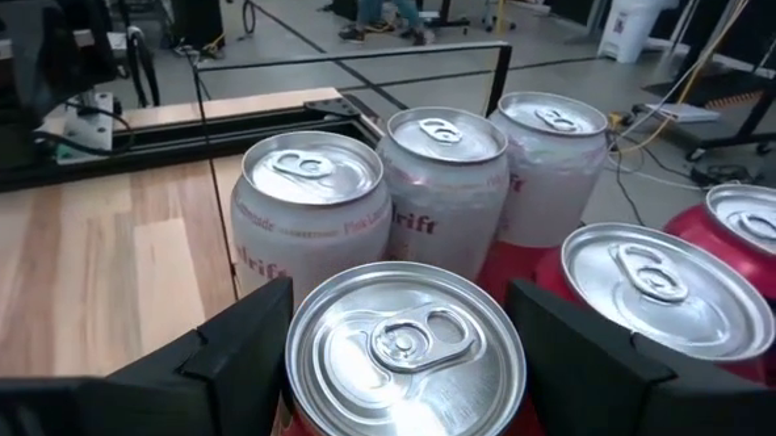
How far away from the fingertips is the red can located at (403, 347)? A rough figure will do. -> The red can located at (403, 347) is 0.02 metres away.
